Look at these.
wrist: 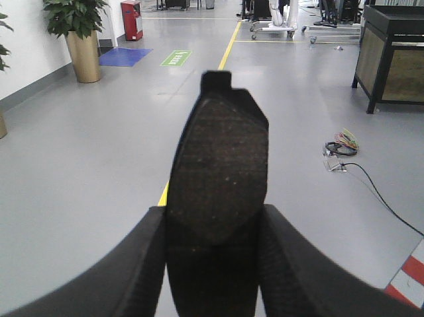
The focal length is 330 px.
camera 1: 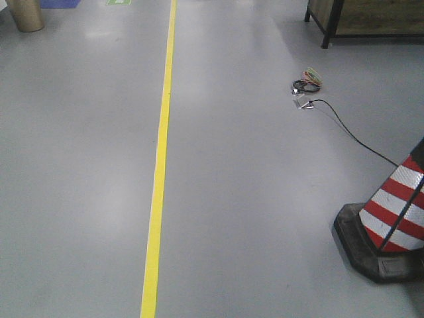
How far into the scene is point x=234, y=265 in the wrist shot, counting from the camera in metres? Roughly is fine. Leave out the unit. 0.1
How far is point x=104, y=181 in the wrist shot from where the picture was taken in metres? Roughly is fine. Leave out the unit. 1.9
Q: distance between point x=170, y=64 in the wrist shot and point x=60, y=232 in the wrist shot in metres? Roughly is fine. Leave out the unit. 2.8
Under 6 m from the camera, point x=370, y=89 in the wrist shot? yes
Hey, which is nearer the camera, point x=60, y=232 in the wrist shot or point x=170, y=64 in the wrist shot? point x=60, y=232 in the wrist shot
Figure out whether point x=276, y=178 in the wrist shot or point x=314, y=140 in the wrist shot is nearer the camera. point x=276, y=178 in the wrist shot
